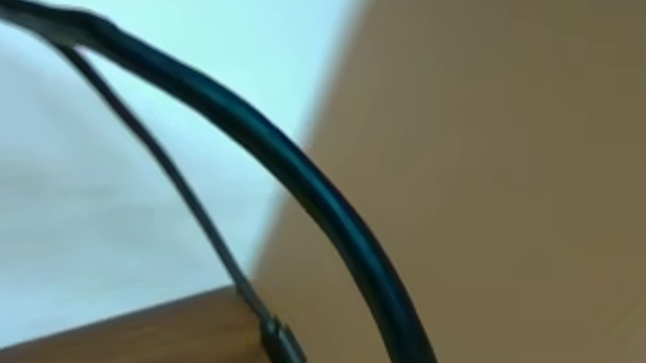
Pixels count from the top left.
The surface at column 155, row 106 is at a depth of 0.449 metres.
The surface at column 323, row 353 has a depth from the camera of 0.611 metres.
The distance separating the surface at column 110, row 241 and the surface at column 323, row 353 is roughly 0.202 metres.
